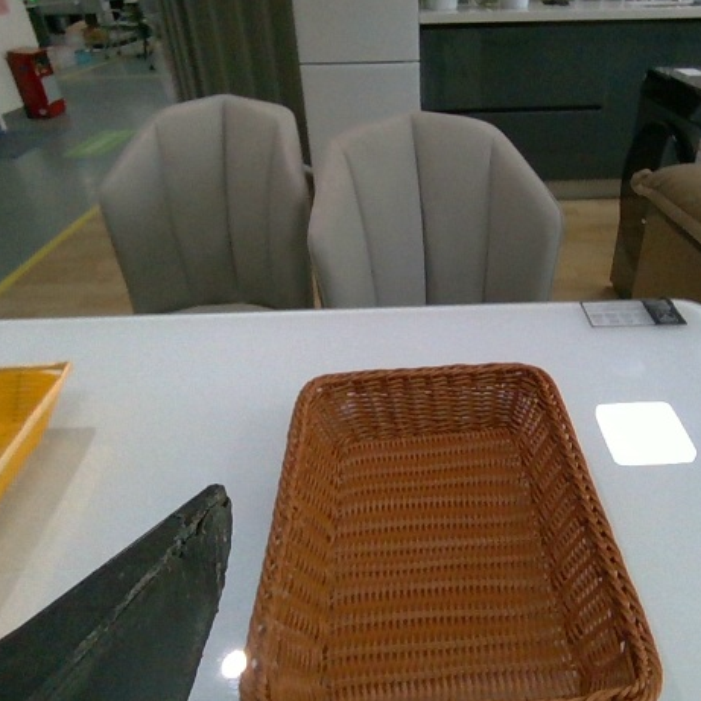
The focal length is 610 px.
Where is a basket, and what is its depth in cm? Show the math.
Pixel: (443, 578)
Endpoints: (269, 545), (615, 544)
Size in pixels = sqrt((615 - 269)^2 + (545 - 544)^2) = 346 px
Real size: about 24.3 cm
Depth = focal length * real size / size in pixels = 610 * 24.3 / 346 = 42.8 cm
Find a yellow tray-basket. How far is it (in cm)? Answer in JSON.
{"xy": [11, 400], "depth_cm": 63.7}
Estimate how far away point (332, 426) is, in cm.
58.9
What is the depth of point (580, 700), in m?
0.341
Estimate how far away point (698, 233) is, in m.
1.372
